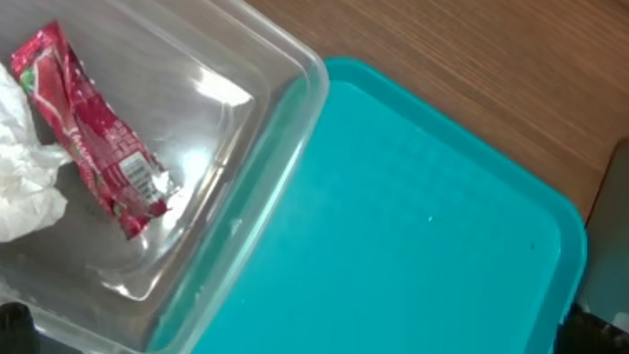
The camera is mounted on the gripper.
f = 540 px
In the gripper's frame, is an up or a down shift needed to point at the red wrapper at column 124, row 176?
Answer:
down
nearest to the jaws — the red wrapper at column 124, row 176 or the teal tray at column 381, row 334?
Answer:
the red wrapper
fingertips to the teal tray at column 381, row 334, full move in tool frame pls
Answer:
right: 0.061 m / down: 0.238 m / forward: 0.232 m
